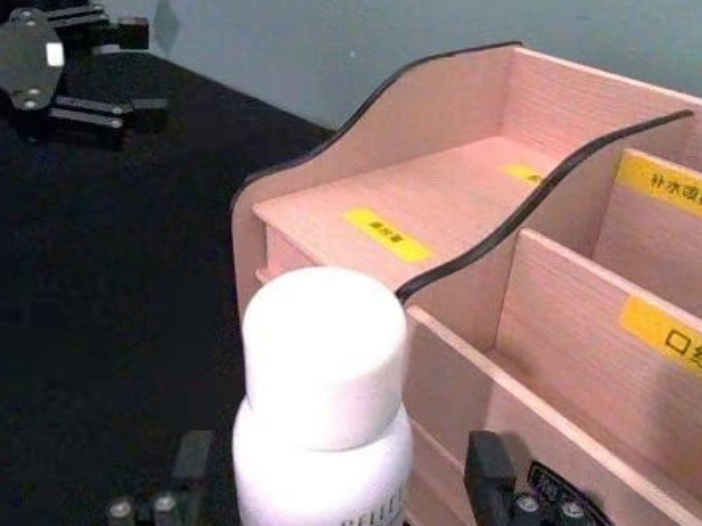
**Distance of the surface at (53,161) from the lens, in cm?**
53.0 centimeters

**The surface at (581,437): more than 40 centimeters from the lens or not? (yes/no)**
No

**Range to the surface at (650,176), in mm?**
261 millimeters

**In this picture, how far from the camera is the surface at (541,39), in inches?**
16.7 inches

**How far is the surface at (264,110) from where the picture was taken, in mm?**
653 millimeters

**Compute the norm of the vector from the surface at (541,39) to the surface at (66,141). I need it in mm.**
308 millimeters

